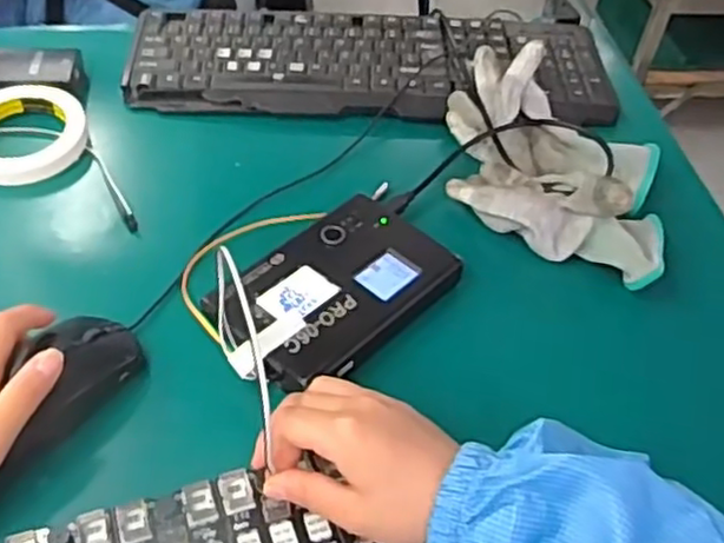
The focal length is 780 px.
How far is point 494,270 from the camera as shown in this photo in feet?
1.966

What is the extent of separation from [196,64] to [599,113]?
35.9cm

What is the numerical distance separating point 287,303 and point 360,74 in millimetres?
272

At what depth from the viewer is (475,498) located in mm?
371

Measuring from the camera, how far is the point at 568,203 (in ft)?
1.898

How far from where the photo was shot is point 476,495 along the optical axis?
1.217ft

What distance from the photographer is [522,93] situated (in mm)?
669

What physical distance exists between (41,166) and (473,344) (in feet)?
1.198

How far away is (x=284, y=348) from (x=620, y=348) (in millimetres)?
242

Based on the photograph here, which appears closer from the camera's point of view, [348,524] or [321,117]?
[348,524]

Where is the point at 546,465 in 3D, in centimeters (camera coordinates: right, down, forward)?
(8.3, 8.8, 36.2)

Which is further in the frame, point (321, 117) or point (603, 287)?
point (321, 117)

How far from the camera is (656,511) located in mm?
368

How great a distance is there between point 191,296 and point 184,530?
0.551ft

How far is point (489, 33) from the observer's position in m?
0.745

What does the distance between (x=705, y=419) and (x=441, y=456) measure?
22.8cm

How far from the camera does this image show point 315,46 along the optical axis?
0.714 metres

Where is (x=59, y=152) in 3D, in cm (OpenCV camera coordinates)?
(-24.3, -9.6, 61.1)

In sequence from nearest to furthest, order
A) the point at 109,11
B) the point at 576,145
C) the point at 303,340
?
the point at 303,340, the point at 576,145, the point at 109,11

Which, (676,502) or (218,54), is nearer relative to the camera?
(676,502)

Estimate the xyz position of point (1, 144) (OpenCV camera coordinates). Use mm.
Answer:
(-297, -105, 624)

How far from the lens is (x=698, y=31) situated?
1.893m

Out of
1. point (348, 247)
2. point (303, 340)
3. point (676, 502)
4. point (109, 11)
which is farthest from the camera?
point (109, 11)
